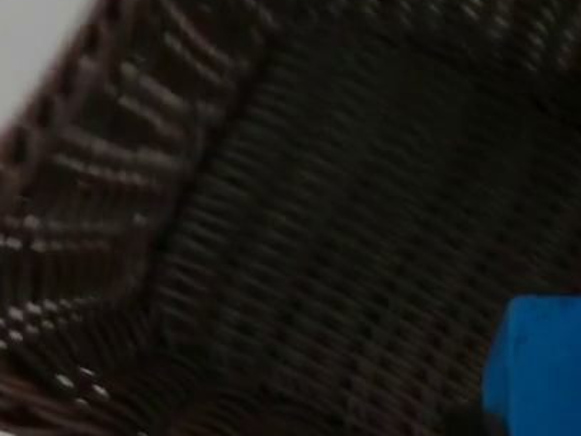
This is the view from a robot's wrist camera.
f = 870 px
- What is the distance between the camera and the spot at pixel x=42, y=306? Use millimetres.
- 249 mm.
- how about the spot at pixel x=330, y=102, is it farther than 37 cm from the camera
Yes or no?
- No.
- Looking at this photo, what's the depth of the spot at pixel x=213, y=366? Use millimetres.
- 275 mm.
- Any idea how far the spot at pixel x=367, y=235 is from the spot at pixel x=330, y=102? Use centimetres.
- 5 cm.
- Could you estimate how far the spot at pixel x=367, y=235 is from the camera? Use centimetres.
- 28 cm.
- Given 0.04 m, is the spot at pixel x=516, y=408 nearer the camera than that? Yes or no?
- No.
